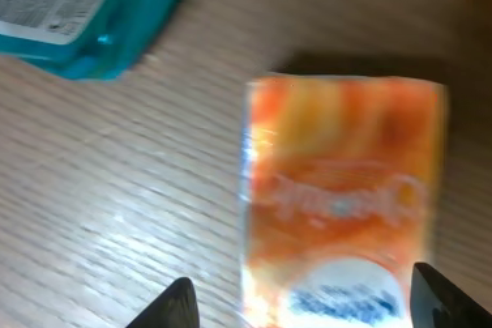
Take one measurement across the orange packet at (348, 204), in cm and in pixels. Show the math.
Physical size ~ 5.0 cm
Edges: (245, 202), (431, 207)
Apparent size = sqrt((431 - 245)**2 + (207 - 202)**2) = 186 px
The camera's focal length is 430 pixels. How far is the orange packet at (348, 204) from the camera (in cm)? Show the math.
Depth = focal length * physical size / apparent size = 430 * 5.0 / 186 = 11.6 cm
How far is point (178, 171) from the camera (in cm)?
14.2
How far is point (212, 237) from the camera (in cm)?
14.5
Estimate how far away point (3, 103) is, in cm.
13.8
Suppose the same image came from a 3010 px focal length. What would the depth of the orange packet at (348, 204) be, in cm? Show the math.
Depth = focal length * physical size / apparent size = 3010 * 5.0 / 186 = 80.9 cm
